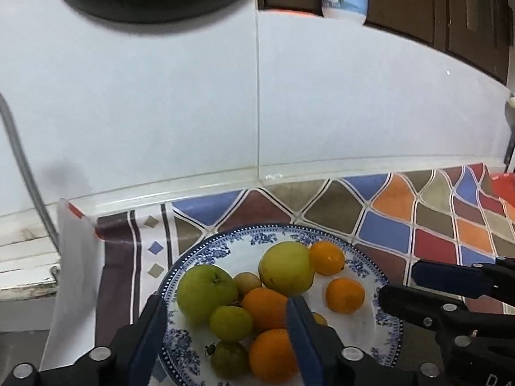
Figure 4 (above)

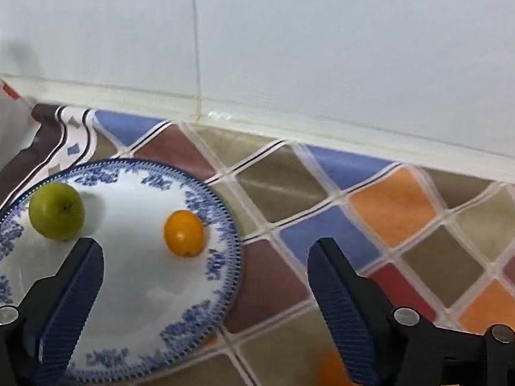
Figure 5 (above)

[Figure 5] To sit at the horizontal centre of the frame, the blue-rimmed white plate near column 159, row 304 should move right.
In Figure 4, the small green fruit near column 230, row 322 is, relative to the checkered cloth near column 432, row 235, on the left.
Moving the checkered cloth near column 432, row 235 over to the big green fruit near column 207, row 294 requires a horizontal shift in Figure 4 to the left.
